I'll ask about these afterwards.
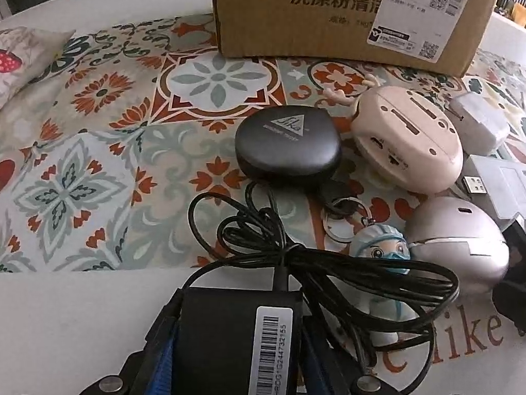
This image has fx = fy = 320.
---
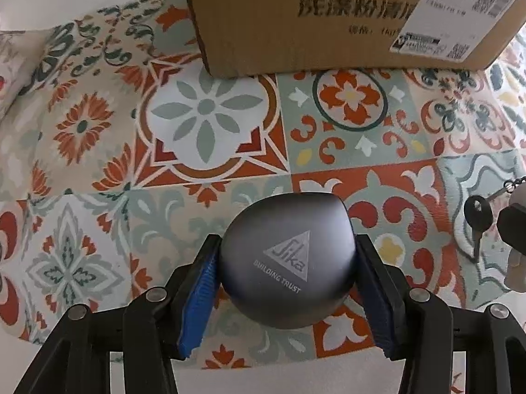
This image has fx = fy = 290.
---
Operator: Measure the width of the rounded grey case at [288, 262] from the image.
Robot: That'd be about 2.0 inches.
